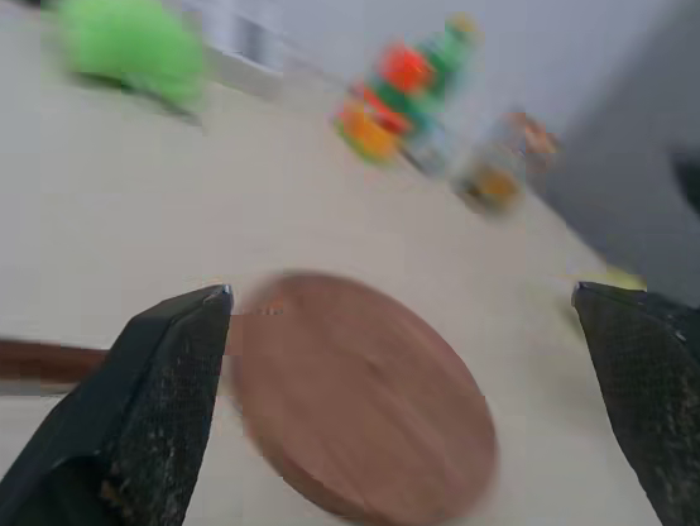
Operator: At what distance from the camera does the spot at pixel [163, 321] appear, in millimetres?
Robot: 77 millimetres
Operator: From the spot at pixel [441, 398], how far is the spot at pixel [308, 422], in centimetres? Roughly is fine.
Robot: 8 centimetres
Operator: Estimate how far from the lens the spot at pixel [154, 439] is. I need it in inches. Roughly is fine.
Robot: 3 inches
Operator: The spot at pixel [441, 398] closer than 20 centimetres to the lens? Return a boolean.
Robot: false
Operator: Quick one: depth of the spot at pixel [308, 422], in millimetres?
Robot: 199 millimetres
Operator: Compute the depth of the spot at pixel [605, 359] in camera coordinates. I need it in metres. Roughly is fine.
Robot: 0.09 metres
